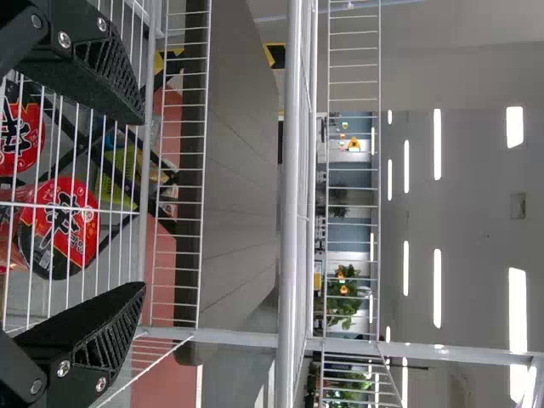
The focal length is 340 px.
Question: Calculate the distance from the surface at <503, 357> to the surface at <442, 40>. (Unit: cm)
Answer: 143.0 centimeters

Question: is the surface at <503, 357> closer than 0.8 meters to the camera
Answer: yes

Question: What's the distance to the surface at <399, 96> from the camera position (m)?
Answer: 1.980 meters

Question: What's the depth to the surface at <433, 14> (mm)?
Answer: 1469 millimeters

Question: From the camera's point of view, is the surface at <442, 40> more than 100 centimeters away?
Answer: yes

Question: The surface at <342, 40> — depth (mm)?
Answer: 1535 millimeters

